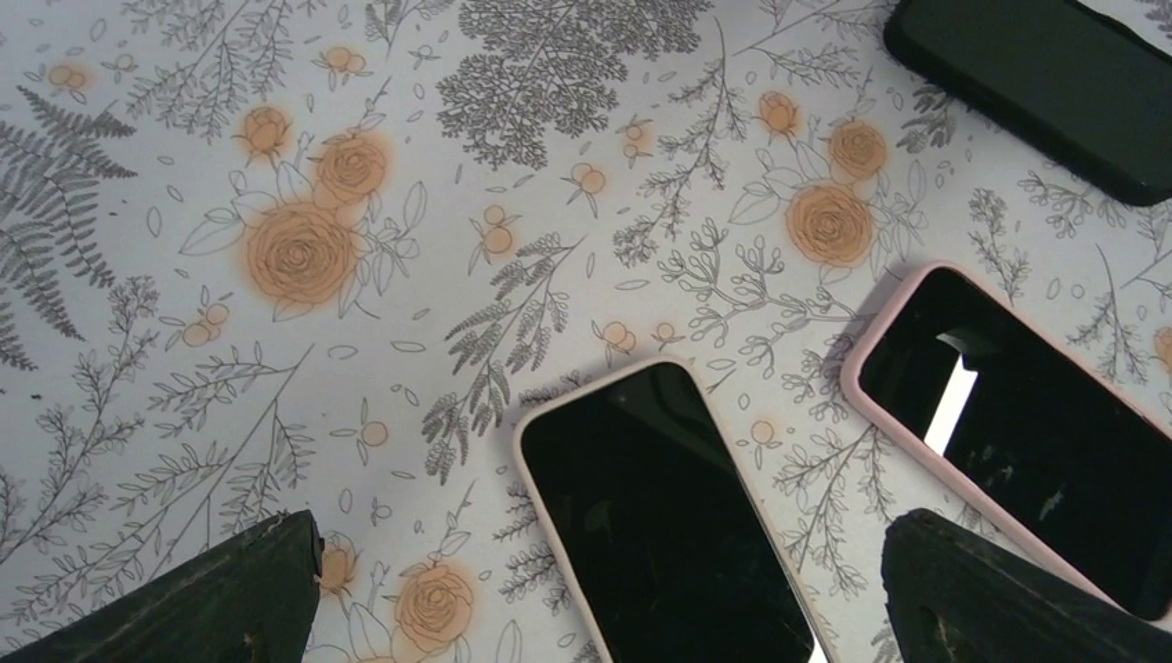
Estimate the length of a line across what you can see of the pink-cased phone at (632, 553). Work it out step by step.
Actual span ≈ 7.2 cm
Edges: (566, 585), (748, 498)
Span in pixels = sqrt((748 - 566)^2 + (585 - 498)^2) = 202 px
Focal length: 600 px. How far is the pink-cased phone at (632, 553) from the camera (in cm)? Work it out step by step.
Depth = focal length * actual span / span in pixels = 600 * 7.2 / 202 = 21.4 cm
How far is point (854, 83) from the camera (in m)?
0.276
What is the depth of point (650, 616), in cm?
20.7
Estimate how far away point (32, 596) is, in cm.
20.0
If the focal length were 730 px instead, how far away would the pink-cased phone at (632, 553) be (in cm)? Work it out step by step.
Depth = focal length * actual span / span in pixels = 730 * 7.2 / 202 = 26.0 cm
